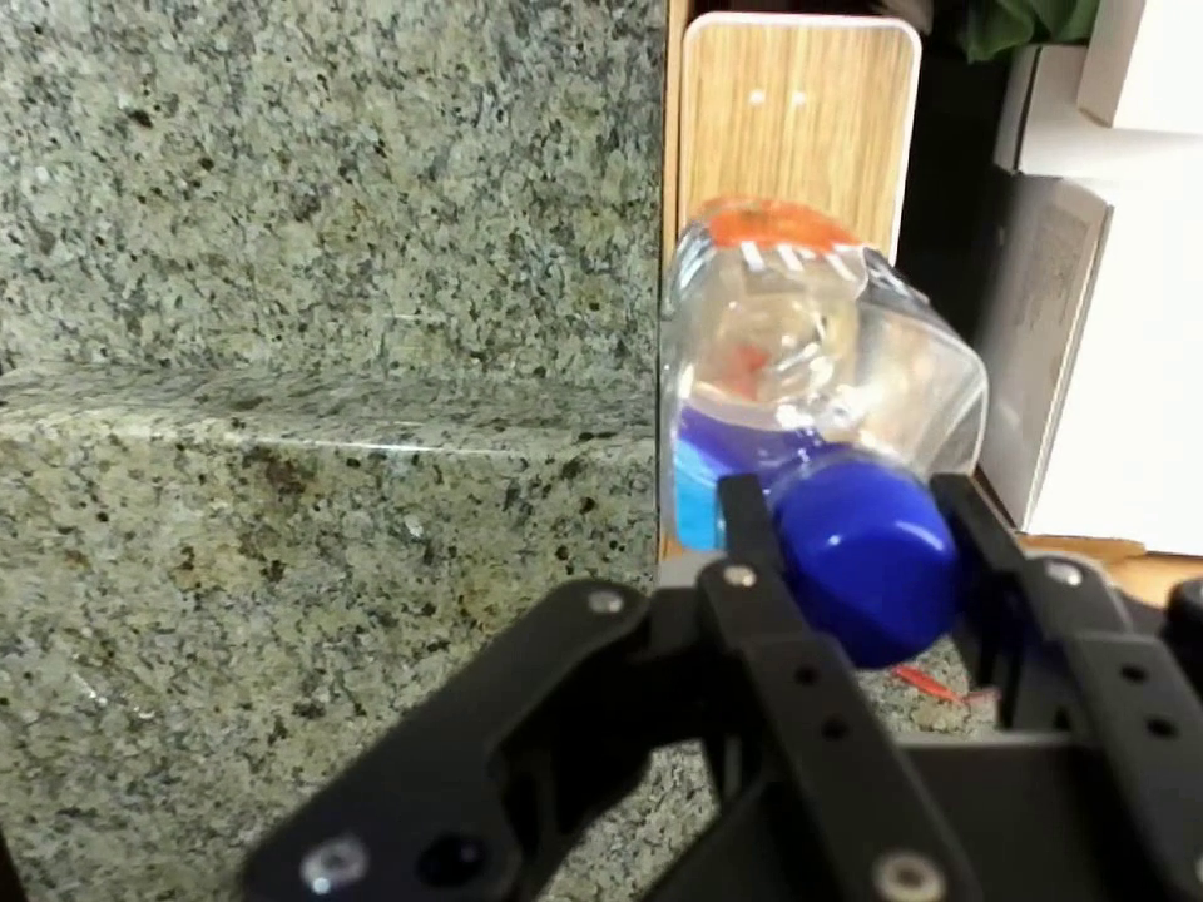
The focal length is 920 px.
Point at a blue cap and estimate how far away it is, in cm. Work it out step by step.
Position in the image: (867, 546)
Edges: (821, 466), (918, 653)
Size in the image = √((918 − 821)² + (653 − 466)²) = 211 px
Real size ≈ 3.3 cm
Distance from the camera = focal length × real size / size in the image = 920 × 3.3 / 211 = 14.4 cm
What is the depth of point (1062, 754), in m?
0.096
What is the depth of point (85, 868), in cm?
64.6
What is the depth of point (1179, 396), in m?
0.365
